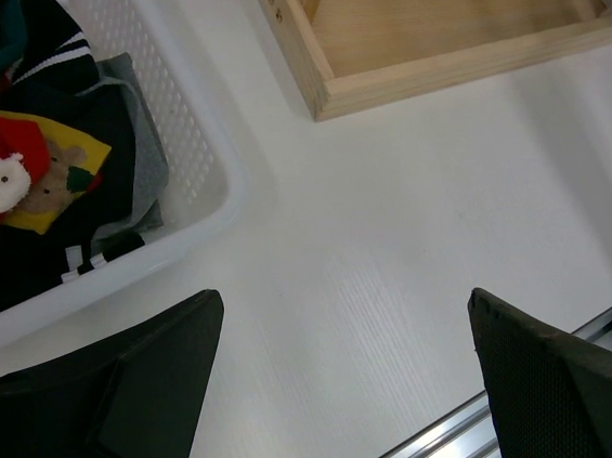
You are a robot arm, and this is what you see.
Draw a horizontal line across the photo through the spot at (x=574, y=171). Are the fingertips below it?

yes

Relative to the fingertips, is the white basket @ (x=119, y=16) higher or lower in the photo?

higher

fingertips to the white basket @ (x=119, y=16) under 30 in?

yes

